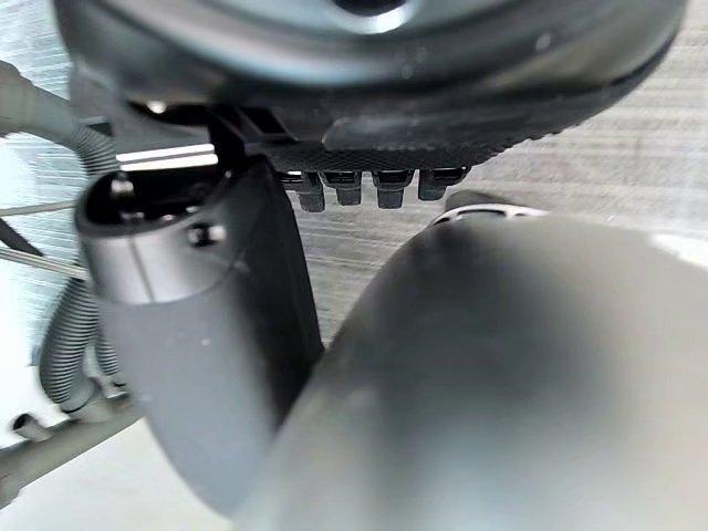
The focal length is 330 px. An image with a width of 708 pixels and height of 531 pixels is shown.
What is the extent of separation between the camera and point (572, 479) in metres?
0.07

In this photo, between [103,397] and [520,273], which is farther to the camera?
[103,397]

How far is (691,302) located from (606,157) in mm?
513

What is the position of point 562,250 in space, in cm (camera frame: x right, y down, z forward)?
(9.3, -0.9, 15.3)

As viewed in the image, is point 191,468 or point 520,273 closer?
point 191,468

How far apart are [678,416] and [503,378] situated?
0.04 m

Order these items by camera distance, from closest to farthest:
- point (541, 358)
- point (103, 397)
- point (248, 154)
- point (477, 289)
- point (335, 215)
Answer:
1. point (248, 154)
2. point (541, 358)
3. point (477, 289)
4. point (103, 397)
5. point (335, 215)

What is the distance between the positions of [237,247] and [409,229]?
59.7cm

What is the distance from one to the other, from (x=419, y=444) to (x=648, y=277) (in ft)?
0.46

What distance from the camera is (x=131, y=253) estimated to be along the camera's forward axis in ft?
0.15

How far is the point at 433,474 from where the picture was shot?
6.6 cm

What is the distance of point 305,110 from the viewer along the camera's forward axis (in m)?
0.05

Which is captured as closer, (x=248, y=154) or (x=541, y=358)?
(x=248, y=154)

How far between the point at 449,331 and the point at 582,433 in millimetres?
39

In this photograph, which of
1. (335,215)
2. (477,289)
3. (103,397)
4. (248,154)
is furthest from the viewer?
(335,215)

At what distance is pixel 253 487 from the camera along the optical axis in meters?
0.07

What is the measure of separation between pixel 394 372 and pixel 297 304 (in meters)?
0.04

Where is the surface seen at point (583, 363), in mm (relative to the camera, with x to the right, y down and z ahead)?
(63, 26, 95)

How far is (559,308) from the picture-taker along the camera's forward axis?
0.11m

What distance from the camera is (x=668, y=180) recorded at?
1.680 feet

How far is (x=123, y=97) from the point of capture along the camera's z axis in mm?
48

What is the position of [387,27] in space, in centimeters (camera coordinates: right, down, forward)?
(0.3, -3.0, 4.0)

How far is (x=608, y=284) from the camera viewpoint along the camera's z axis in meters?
0.13
